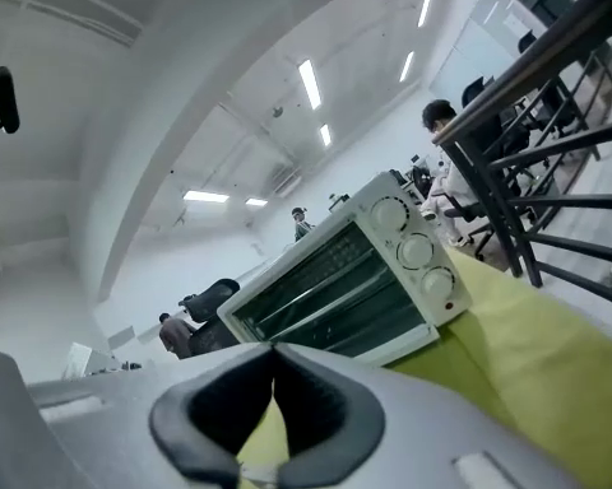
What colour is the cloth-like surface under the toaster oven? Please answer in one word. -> Yellow
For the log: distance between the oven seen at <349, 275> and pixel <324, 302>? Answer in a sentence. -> The 3D distance between the oven seen at <349, 275> and pixel <324, 302> comes to 74 millimetres.
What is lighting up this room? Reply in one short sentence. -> Bright white lights on the ceiling are lighting the room.
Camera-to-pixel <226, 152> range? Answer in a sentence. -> Relative to the camera, pixel <226, 152> sits at a depth of 3203 millimetres.
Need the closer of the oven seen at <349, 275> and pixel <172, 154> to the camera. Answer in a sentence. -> Looking at the oven seen at <349, 275> and pixel <172, 154>, what sits nearer the lens is the oven seen at <349, 275>.
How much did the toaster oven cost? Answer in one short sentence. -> I can't tell the toaster oven's price from this photo.
